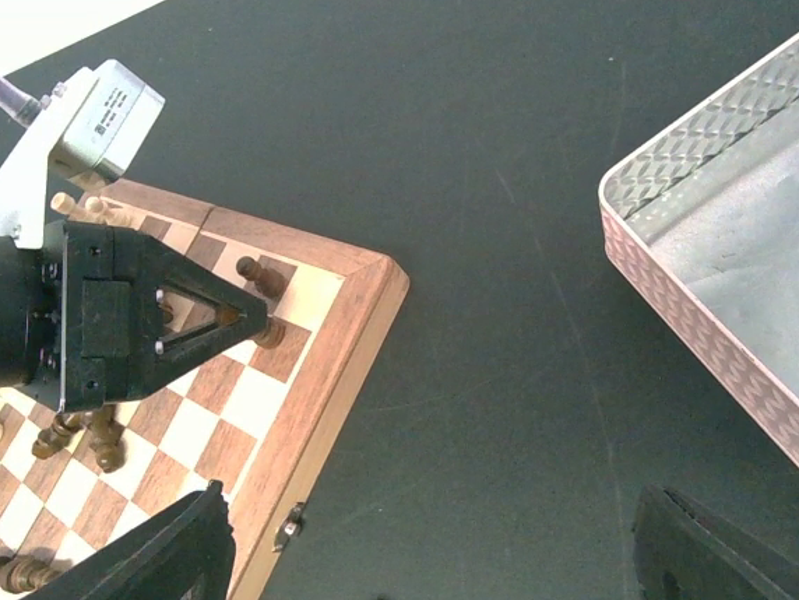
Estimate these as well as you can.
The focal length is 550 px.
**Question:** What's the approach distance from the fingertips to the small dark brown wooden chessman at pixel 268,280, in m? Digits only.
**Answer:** 0.205

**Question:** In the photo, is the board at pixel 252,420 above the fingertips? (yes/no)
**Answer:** Yes

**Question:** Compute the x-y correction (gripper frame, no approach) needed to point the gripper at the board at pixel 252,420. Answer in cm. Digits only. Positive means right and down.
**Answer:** (-9.0, 9.4)

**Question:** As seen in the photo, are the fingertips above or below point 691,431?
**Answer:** Below

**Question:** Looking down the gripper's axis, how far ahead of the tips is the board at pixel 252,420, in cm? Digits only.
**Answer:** 15.9

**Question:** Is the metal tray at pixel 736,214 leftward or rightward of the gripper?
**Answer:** right

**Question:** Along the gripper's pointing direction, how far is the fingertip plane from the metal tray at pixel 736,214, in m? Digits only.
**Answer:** 0.177

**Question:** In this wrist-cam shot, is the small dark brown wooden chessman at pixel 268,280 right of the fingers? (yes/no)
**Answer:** No

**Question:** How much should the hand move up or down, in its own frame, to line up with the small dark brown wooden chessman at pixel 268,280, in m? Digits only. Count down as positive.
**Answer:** 0.035

